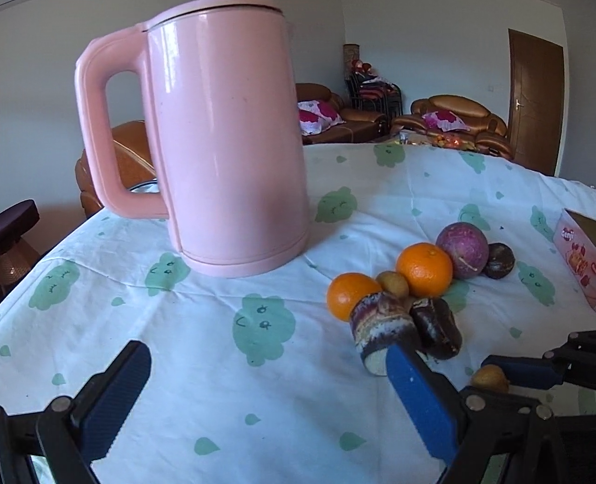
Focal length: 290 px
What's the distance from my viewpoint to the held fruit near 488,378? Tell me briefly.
Looks like 4.8 inches.

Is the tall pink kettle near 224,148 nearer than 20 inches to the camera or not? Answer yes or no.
Yes

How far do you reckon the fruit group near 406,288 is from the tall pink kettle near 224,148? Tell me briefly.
They're about 6.5 inches apart.

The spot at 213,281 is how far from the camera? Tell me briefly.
Roughly 9.4 inches from the viewpoint.

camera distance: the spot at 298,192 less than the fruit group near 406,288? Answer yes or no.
No

